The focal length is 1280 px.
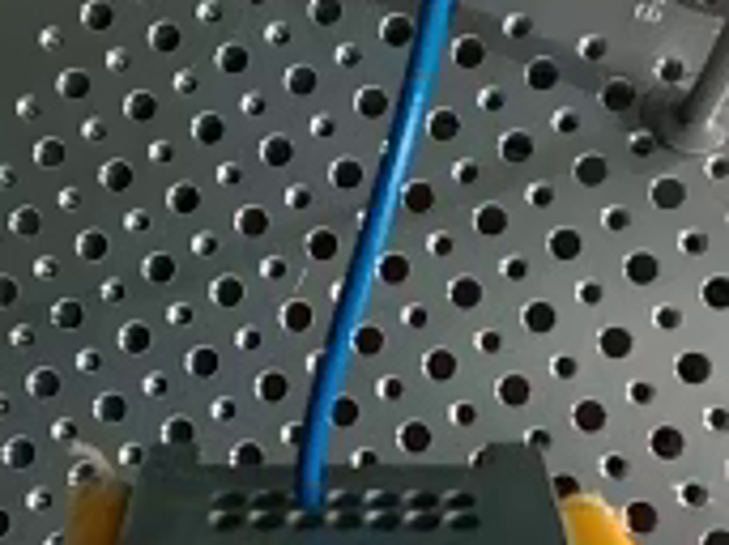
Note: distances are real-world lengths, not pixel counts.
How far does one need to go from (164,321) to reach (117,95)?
6.3 centimetres

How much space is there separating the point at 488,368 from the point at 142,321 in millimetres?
93

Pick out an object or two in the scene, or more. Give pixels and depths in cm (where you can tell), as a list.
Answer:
- grey connector (343,538): 12.0 cm
- blue cable (385,206)

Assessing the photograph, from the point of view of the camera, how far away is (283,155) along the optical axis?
13.72 inches

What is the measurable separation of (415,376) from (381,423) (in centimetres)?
1.5

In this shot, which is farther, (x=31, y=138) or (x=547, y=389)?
(x=31, y=138)

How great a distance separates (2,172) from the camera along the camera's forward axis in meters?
0.353

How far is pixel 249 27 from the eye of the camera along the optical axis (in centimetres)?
34.9

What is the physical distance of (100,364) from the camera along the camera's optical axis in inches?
13.53

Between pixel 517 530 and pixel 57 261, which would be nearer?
pixel 517 530

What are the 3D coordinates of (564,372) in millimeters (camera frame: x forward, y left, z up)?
(334, -52, -26)

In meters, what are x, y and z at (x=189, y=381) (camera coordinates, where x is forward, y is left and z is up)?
(0.340, 0.047, -0.029)

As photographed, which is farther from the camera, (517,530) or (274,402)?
(274,402)

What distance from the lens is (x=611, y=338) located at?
333mm

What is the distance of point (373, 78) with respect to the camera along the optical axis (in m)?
0.343

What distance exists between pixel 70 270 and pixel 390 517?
240 mm

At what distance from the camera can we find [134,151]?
349 millimetres

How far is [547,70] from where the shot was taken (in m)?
0.342
